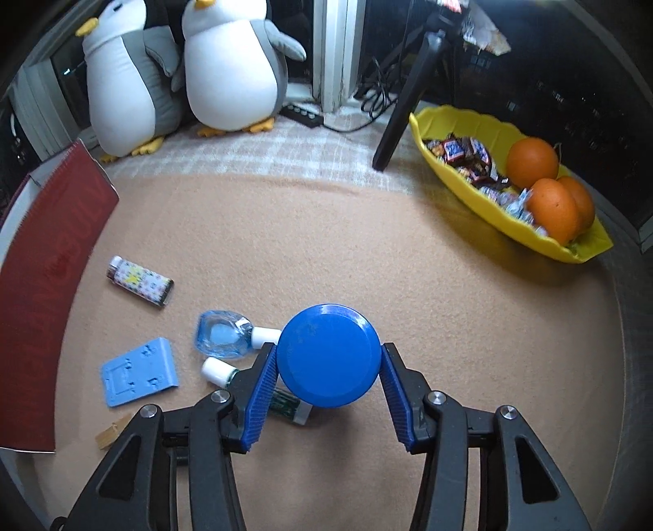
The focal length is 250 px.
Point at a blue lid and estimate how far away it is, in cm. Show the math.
Position in the image: (327, 349)
Edge pixels: (292, 318), (365, 392)
Span in the image = sqrt((365 - 292)**2 + (392 - 318)**2) = 104 px
Real span ~ 4.8 cm
Distance = focal length * real span / span in the image = 250 * 4.8 / 104 = 11.5 cm
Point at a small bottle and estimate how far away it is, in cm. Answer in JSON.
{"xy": [225, 334], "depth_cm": 14.8}
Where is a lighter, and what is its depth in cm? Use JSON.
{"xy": [148, 284], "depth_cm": 16.2}
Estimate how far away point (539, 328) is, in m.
0.167
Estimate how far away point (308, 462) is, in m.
0.128
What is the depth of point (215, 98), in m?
0.204
